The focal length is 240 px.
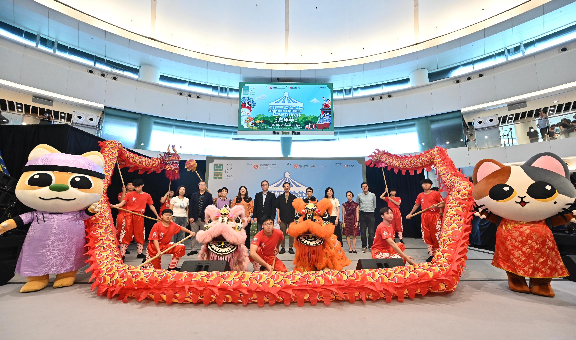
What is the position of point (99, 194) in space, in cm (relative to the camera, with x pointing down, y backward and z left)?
(29, -281, 221)

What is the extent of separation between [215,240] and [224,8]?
812cm

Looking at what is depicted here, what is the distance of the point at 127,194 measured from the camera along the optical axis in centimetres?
441

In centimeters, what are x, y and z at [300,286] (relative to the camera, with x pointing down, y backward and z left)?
(108, -223, -11)

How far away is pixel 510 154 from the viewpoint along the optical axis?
729 centimetres

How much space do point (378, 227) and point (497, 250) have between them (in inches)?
49.6

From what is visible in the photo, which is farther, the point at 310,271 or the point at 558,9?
the point at 558,9

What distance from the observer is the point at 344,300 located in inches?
92.8

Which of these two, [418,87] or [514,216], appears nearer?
[514,216]

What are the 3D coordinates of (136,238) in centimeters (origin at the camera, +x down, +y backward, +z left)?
(122, -426, 268)

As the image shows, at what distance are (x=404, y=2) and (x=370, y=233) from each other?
7.52 meters

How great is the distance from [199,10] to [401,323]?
31.6ft

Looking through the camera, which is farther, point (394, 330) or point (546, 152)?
point (546, 152)

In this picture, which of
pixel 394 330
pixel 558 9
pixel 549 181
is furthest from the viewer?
pixel 558 9

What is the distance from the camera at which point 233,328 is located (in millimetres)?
1834

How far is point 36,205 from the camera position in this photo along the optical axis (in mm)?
2518

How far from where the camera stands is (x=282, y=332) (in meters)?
1.79

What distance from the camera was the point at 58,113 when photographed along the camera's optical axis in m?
7.70

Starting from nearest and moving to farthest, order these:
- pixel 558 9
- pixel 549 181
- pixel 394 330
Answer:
pixel 394 330 < pixel 549 181 < pixel 558 9

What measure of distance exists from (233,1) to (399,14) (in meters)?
5.55

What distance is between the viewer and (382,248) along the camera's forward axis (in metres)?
3.33

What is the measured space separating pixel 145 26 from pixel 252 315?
991cm

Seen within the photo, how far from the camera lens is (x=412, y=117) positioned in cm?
938
